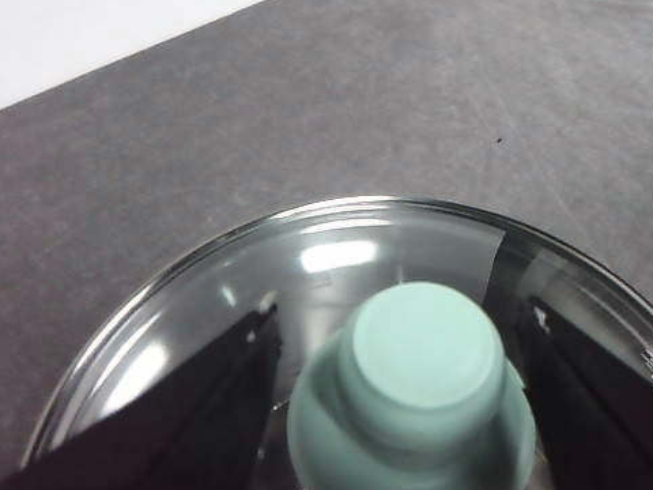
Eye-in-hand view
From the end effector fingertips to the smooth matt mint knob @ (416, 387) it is 2 centimetres.
